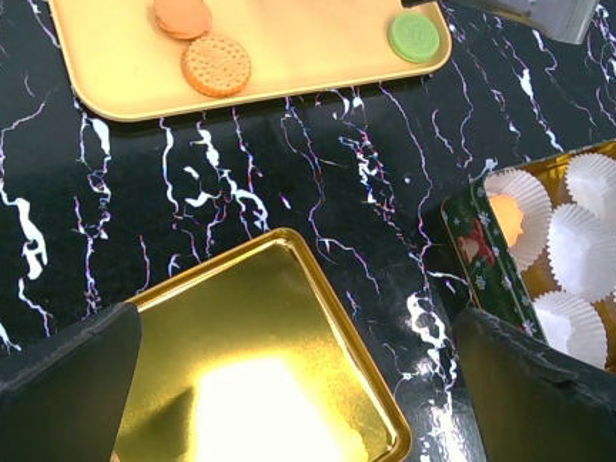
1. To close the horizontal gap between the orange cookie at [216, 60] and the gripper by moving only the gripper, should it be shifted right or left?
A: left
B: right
A
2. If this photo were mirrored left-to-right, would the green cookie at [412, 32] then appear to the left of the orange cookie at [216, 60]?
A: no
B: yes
B
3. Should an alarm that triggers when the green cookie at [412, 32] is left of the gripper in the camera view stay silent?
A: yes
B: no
A
